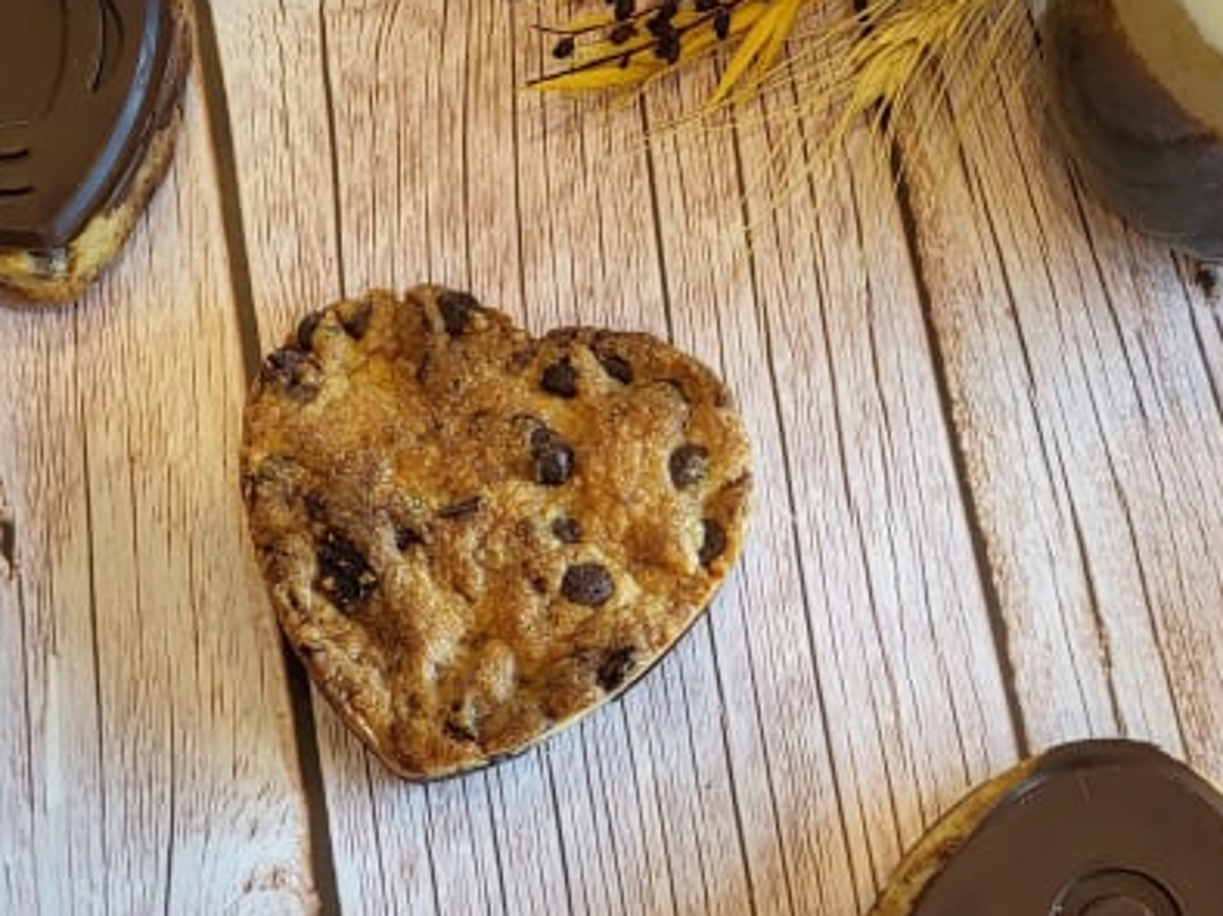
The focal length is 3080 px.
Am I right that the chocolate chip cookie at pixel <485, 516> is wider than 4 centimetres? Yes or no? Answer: yes
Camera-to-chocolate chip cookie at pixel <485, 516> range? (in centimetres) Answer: ~43 centimetres
